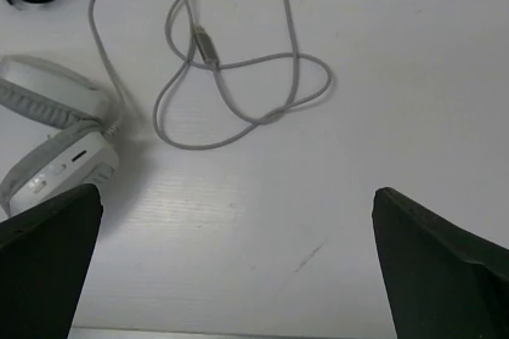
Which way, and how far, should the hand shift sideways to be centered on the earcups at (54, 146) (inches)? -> 6.6in to the left
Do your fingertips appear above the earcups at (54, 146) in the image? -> no
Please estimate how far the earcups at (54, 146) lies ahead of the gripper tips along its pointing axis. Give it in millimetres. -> about 176mm
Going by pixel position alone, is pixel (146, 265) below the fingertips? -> yes
